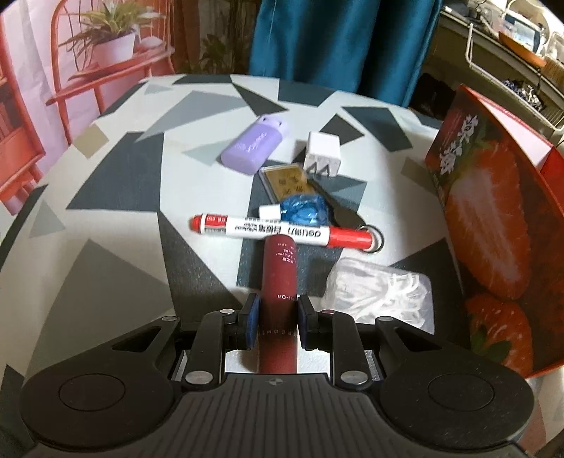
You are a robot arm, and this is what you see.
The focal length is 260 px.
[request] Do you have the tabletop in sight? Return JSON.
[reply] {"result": true}
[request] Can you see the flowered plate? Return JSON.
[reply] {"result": false}
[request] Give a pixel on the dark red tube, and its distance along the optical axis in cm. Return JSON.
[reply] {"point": [279, 282], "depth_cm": 15.3}
